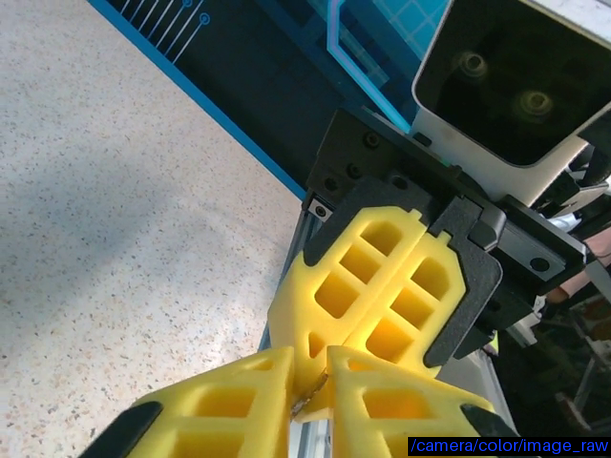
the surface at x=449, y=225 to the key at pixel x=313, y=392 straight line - 7 cm
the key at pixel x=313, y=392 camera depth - 9 cm
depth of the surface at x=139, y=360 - 29 cm
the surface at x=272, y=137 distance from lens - 69 cm
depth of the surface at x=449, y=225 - 12 cm
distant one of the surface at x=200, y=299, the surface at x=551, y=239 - the surface at x=200, y=299
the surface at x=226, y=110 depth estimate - 68 cm
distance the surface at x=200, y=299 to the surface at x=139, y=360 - 9 cm
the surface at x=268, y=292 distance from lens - 45 cm
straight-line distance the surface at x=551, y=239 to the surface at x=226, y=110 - 64 cm
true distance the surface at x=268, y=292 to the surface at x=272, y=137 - 34 cm
